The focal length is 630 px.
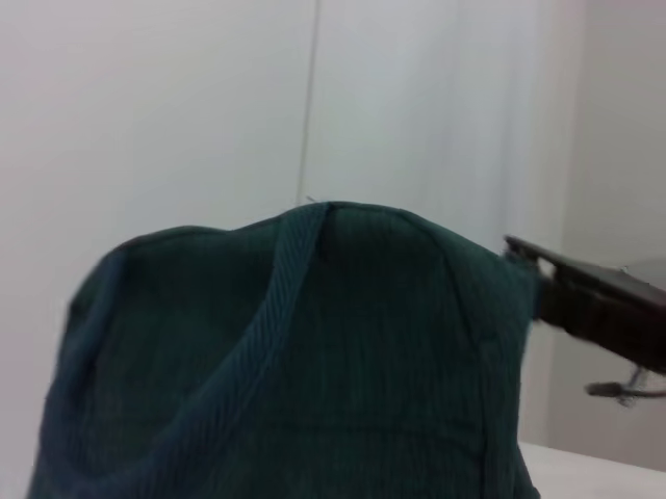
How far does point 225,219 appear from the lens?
2.006 feet

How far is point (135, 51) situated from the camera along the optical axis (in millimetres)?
515

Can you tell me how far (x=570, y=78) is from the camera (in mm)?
1532

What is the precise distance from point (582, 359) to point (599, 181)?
44.0 centimetres

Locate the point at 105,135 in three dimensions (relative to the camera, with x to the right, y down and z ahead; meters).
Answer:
(-0.172, -0.091, 0.498)

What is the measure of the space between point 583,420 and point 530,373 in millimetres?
230

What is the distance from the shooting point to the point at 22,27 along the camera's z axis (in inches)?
17.29

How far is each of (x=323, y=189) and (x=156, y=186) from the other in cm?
24.2

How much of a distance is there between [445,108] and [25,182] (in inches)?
27.07

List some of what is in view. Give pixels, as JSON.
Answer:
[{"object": "handle strap", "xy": [261, 355]}]

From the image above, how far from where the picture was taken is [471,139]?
42.37 inches

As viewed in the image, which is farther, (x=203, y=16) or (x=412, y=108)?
(x=412, y=108)

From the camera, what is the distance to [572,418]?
5.203ft

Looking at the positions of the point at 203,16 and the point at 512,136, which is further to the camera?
the point at 512,136

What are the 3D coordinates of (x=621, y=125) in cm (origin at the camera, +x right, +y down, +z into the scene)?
(71.2, -30.8, 154.3)

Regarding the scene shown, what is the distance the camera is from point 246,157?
629 millimetres

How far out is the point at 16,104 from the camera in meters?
0.440

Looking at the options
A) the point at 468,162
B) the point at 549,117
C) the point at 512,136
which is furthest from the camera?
the point at 549,117
